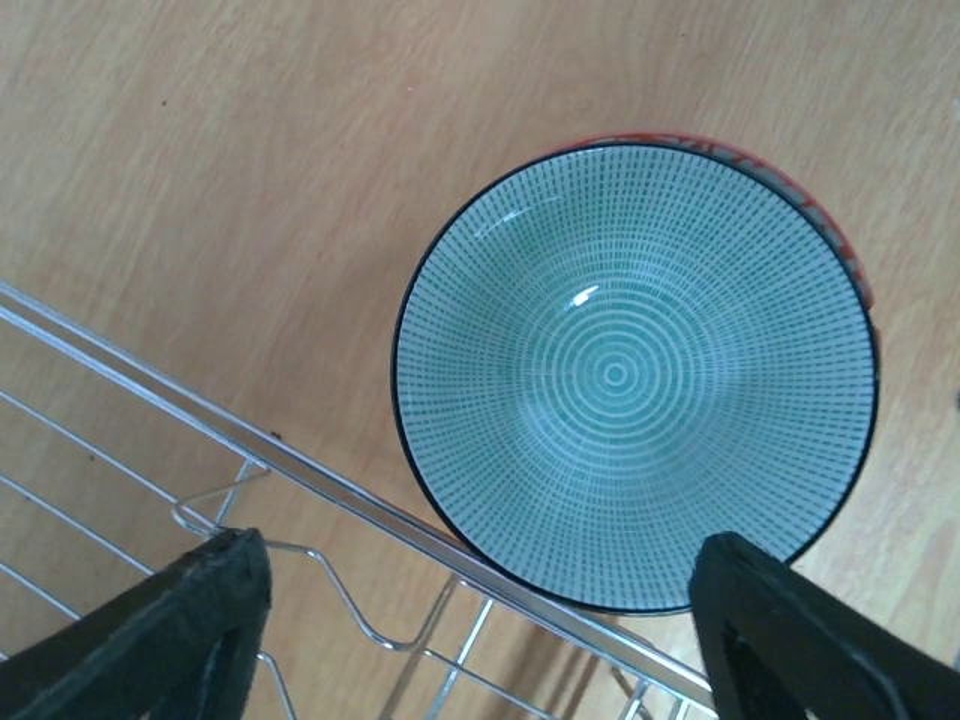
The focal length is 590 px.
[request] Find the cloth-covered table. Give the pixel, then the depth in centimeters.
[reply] I'd need a view that shows the cloth-covered table, and this one doesn't.
[request] pale green bowl visible? Yes or no?
[reply] yes
[request] Where in the image can you see a dish rack?
[reply] column 300, row 480
